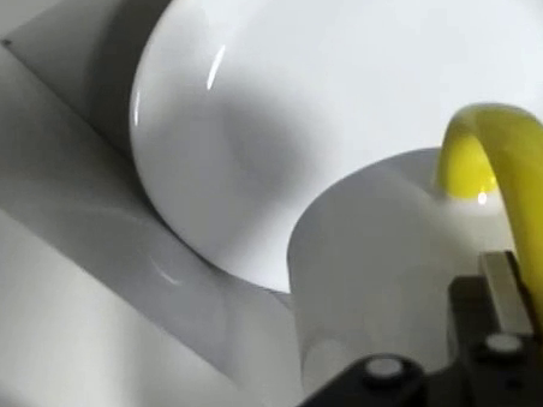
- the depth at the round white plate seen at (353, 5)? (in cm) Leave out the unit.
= 27.2
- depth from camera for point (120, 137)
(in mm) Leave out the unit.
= 305
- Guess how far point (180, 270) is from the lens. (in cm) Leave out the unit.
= 31.2
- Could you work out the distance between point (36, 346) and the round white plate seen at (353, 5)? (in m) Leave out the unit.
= 0.153
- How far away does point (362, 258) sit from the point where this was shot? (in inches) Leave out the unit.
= 7.6
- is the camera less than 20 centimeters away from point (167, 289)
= No.
